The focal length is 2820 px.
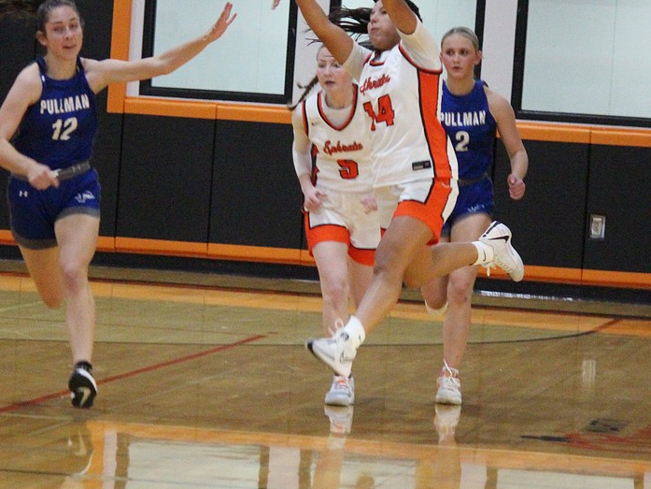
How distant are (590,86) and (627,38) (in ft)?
1.64

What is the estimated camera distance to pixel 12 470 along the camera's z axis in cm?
913

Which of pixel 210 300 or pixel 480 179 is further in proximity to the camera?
pixel 210 300

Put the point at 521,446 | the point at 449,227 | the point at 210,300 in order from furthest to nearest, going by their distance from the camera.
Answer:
the point at 210,300
the point at 449,227
the point at 521,446

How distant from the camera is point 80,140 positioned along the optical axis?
1216 cm

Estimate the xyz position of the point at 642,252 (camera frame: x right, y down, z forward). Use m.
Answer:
(2.61, 0.07, 23.28)

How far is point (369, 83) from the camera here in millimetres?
11693

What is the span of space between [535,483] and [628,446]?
169cm

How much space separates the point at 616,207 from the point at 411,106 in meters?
12.0

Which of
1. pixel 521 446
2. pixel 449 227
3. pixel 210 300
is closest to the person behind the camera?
pixel 521 446

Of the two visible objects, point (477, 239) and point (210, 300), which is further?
point (210, 300)

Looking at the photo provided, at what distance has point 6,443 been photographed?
1003 centimetres

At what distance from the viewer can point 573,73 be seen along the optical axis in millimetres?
23597

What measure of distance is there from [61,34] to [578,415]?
2.89m

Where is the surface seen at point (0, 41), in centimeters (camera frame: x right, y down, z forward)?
(-277, -173, 2401)

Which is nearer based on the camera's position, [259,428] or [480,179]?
[259,428]

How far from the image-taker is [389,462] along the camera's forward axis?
10106 mm

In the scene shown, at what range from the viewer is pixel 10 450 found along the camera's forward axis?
32.1 feet

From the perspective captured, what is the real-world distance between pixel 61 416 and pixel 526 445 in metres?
1.85

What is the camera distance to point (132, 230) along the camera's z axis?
24060 millimetres

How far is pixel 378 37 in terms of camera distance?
38.7ft

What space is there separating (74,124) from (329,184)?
4.25 feet

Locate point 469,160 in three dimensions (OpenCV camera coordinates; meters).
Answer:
(0.69, -0.40, 13.45)
